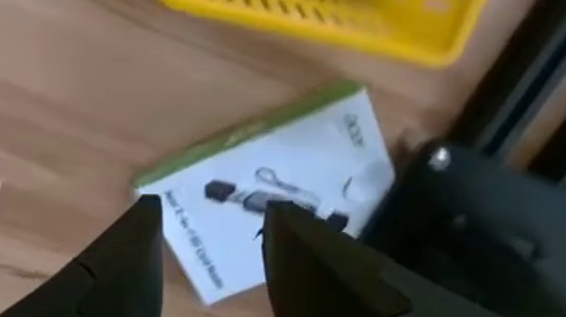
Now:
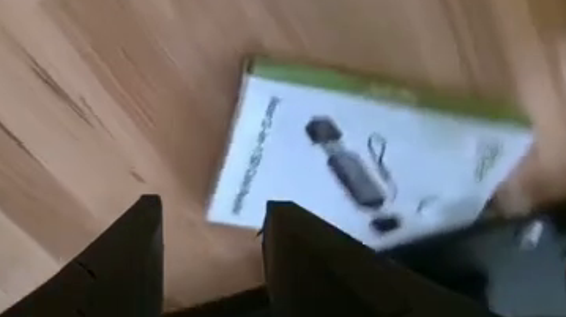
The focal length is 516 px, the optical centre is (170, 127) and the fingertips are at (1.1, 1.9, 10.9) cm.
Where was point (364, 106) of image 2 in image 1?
[232, 154]
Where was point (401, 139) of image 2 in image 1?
[280, 159]
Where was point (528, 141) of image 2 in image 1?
[366, 95]
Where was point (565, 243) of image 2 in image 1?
[477, 147]
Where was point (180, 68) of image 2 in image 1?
[89, 209]
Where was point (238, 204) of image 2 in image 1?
[215, 277]
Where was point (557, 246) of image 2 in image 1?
[474, 152]
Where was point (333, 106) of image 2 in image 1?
[212, 169]
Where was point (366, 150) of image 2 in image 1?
[262, 183]
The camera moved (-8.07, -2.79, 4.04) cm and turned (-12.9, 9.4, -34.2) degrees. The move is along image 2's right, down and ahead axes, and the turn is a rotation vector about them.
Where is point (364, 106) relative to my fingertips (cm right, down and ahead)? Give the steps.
Match in image 1: (232, 154)
Lens distortion: small
Without the rotation = (232, 154) rotated by (12.9, -9.4, 34.2) degrees = (160, 49)
Shift in x = 160 - 364 = -204 px
Pixels from centre = 160 - 170 = -10 px
Depth = (focal length * move right - pixels from centre * move ahead) / shift = (516 * (-8.07) - (-10) * 4.04) / (-204) = (-4164.12 - (-40.4)) / (-204) = -4123.72 / (-204) = 20.2 cm
Right of the camera = (x - centre x) * depth / focal length = (364 - 170) * 20.2 / 516 = 7.6 cm
Down from the camera = (y - centre y) * depth / focal length = (106 - 127) * 20.2 / 516 = -0.8 cm
From the fingertips = (right, down, depth) - fingertips = (7.6, -0.8, 20.2) - (1.1, 1.9, 10.9) = (6.5, -2.7, 9.3) cm
Between the fingers? no
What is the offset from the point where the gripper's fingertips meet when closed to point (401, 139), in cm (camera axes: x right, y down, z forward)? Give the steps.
Match in image 1: (280, 159)
Lens distortion: small
Without the rotation = (280, 159) rotated by (12.9, -9.4, 34.2) degrees = (196, 80)
Shift in x = 196 - 401 = -205 px
Pixels from centre = 196 - 170 = 26 px
Depth = (focal length * move right - pixels from centre * move ahead) / shift = (516 * (-8.07) - 26 * 4.04) / (-205) = (-4164.12 - 105.04) / (-205) = -4269.16 / (-205) = 20.8 cm
Right of the camera = (x - centre x) * depth / focal length = (401 - 170) * 20.8 / 516 = 9.3 cm
Down from the camera = (y - centre y) * depth / focal length = (139 - 127) * 20.8 / 516 = 0.5 cm
From the fingertips = (right, down, depth) - fingertips = (9.3, 0.5, 20.8) - (1.1, 1.9, 10.9) = (8.2, -1.4, 9.9) cm
Between the fingers? no
